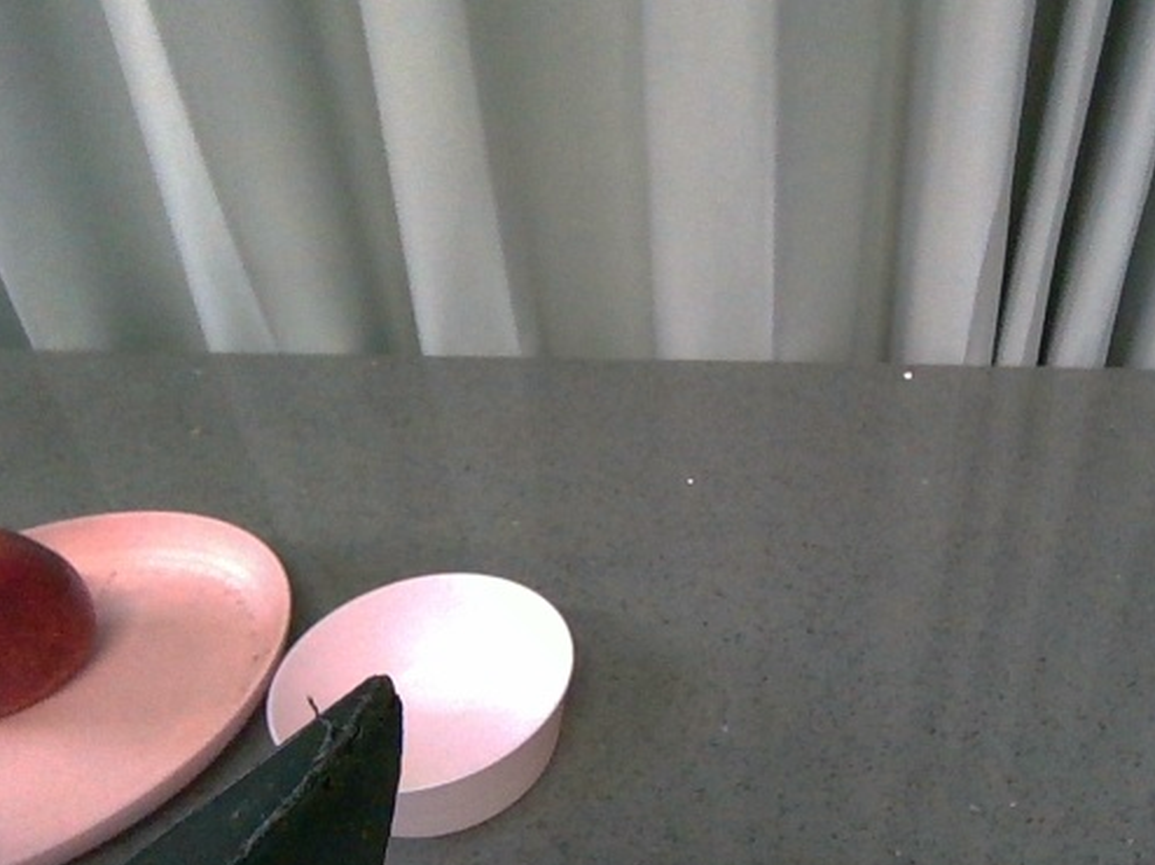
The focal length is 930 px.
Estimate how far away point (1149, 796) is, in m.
0.380
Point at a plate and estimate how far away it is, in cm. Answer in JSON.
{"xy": [169, 646], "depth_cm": 45.3}
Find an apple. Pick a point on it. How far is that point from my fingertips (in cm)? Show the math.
Where the fingertips would meet: at (782, 704), depth ≈ 10.0 cm
Apple: at (15, 620), depth ≈ 39.9 cm
Ahead = object depth - fingertip depth = 39.9 - 10.0 = 29.9 cm
Right of the fingertips ≈ -30.8 cm
Down from the fingertips ≈ 3.2 cm
Straight-line distance = √(ahead² + right² + down²) = √(29.9² + (-30.8)² + 3.2²) = 43.0 cm
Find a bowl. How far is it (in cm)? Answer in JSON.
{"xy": [431, 697], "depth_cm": 42.2}
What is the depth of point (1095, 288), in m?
0.662
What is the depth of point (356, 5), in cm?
61.0
